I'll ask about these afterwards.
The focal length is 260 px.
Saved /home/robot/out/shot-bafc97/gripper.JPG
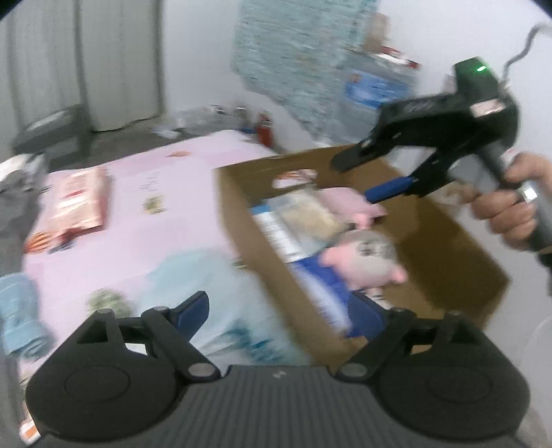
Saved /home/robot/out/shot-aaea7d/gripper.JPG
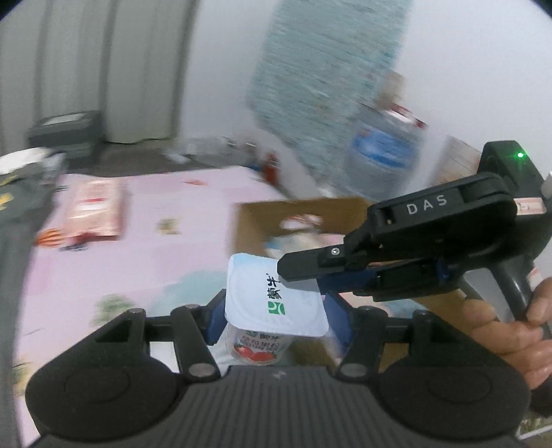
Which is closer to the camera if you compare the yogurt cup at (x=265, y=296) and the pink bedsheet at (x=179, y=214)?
The yogurt cup sits closer.
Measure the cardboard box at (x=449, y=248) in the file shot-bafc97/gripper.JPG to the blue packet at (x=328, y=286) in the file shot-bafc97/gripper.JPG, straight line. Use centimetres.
I'd say 21.5 cm.
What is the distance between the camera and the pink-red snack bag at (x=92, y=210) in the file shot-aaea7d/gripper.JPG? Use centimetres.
40.3 cm from the camera.
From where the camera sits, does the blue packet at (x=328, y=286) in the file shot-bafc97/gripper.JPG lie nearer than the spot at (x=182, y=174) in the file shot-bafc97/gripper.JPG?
Yes.
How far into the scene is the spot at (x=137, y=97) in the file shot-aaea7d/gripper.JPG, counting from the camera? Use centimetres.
The camera is 175.0 cm from the spot at (x=137, y=97) in the file shot-aaea7d/gripper.JPG.
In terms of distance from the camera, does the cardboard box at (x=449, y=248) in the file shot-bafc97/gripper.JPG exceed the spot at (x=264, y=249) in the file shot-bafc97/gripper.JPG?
Yes.
